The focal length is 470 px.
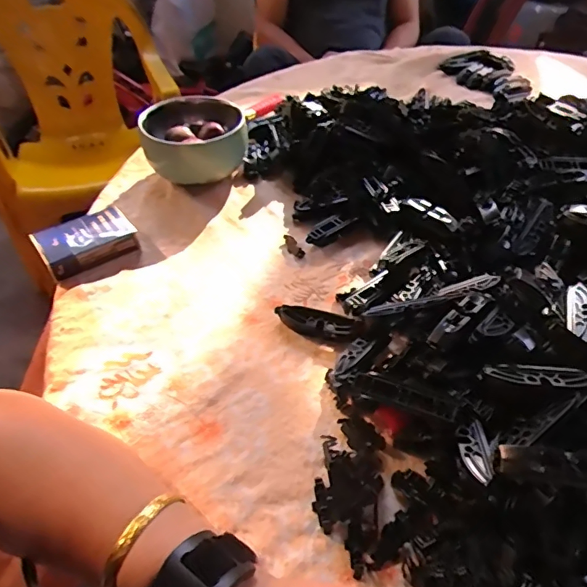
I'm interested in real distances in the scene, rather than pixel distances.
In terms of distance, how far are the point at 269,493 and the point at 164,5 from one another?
1974mm

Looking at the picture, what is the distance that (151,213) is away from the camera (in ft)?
1.730

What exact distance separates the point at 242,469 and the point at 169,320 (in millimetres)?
152

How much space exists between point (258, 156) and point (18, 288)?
1.354 m

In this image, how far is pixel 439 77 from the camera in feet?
2.664

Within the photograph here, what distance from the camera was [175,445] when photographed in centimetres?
34.3

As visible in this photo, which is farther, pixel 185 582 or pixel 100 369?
pixel 100 369

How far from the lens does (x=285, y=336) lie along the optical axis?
414 millimetres

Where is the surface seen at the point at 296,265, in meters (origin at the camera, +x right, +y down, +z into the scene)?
(0.003, -0.028, 0.480)

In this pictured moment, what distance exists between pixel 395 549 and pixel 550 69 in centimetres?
88.0

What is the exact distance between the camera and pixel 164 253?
0.487 metres

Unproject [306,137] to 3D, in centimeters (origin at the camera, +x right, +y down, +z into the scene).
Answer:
(1.6, -18.6, 56.6)

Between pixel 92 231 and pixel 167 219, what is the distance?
0.257 feet

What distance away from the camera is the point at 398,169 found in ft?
1.755

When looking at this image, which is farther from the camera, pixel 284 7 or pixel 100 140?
pixel 100 140

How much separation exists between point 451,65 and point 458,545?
788 mm

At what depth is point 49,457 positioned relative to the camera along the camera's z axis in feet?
0.895

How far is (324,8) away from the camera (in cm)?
132.7

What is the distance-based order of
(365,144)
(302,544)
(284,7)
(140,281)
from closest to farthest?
(302,544)
(140,281)
(365,144)
(284,7)

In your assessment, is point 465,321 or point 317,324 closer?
point 465,321

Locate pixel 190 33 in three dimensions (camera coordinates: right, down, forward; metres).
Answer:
(-0.423, -1.065, 1.944)

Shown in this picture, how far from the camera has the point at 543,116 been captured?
536mm

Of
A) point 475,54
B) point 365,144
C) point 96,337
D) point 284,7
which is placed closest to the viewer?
point 96,337
